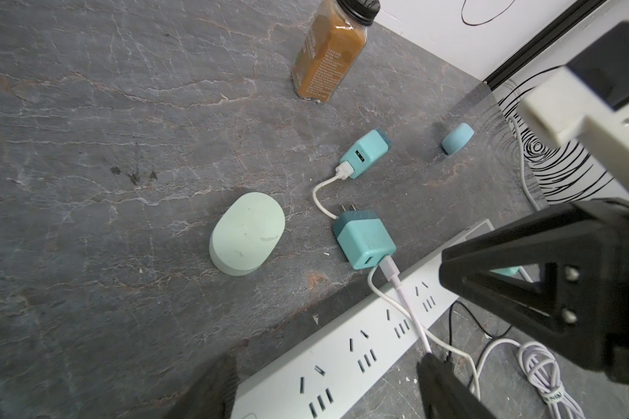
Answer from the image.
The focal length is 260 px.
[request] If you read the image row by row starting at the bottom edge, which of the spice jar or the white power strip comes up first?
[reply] the white power strip
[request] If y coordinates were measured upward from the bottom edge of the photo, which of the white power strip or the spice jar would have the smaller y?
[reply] the white power strip
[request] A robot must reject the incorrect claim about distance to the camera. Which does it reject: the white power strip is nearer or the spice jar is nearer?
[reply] the spice jar is nearer
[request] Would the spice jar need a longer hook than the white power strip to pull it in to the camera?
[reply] yes
